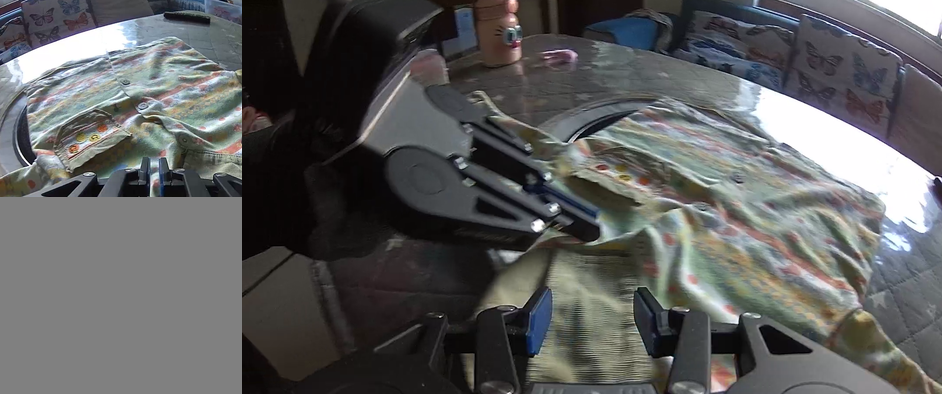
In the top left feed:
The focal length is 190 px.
The range from the camera to the shirt at (165, 94) is 26.8 centimetres.
The spot at pixel (227, 74) sits deeper in the scene than the chest pocket at (91, 138), by 5.6 centimetres.
Going straight from the spot at pixel (185, 122) to the chest pocket at (91, 138) covers 11.4 centimetres.
In camera coordinates, the dark remote at (187, 17) has a depth of 58.5 centimetres.
From where the picture was taken, the spot at pixel (178, 49) is about 37.3 centimetres away.
